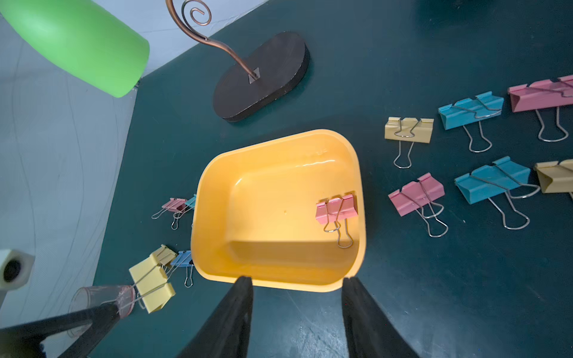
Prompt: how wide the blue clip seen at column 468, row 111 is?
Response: ~2.8 centimetres

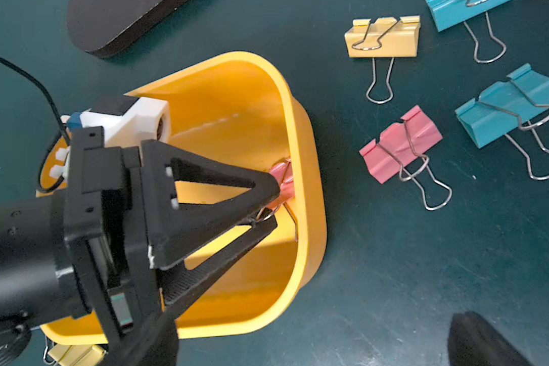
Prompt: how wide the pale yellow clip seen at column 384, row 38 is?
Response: ~3.0 centimetres

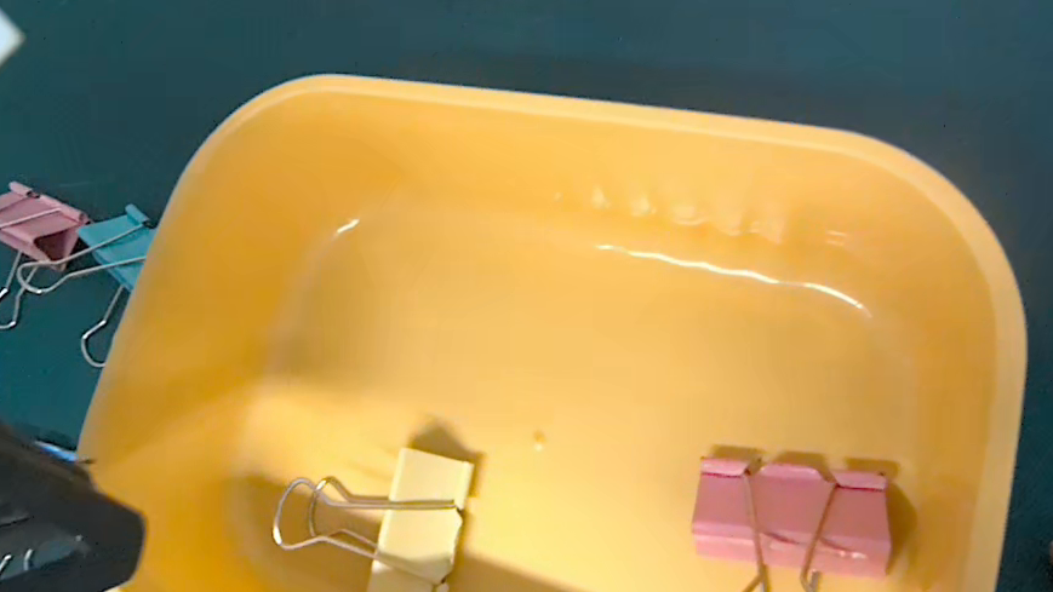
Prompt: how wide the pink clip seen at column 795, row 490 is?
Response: ~2.9 centimetres

